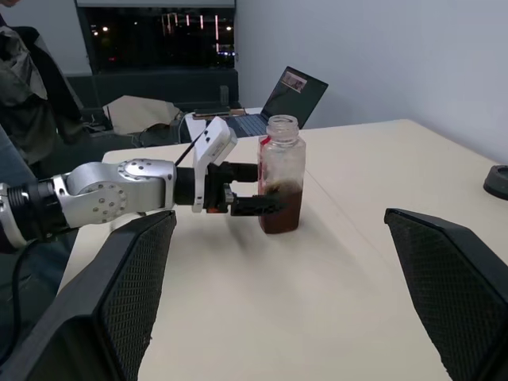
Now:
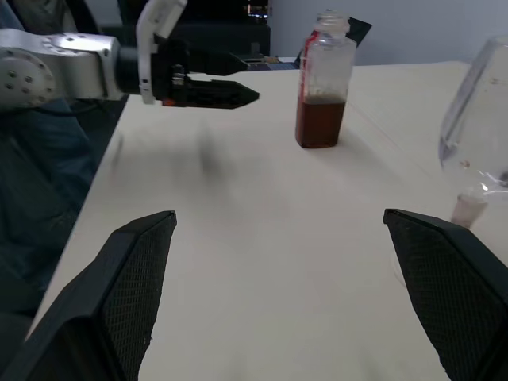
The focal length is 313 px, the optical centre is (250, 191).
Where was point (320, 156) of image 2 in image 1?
[282, 242]
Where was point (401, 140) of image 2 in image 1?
[357, 215]
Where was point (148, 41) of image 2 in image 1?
moved
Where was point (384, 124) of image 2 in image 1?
[342, 197]
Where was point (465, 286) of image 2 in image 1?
on the gripper
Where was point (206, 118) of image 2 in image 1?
hidden
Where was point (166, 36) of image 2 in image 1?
moved
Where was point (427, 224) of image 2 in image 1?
on the gripper
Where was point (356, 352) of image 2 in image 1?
out of view
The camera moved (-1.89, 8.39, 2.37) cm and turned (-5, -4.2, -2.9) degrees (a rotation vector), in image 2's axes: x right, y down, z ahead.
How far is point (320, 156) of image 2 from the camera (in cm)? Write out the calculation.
In image 1: (282, 242)
Lens distortion: small
Corrected for the turn = (282, 242) rotated by (5, 4.2, 2.9) degrees = (303, 217)
Parallax in y = 217 - 156 = 61 px
Pixels from centre = 217 - 191 = 26 px
Depth = (focal length · move down - pixels from centre · move ahead) / parallax = (313 · 8.39 - 26 · 2.37) / 61 = (2626.07 - 61.62) / 61 = 2564.45 / 61 = 42.0 cm
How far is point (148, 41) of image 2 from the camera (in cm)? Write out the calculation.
In image 1: it moved, so can't triangulate
Depth by eye ≈ 29.9 cm
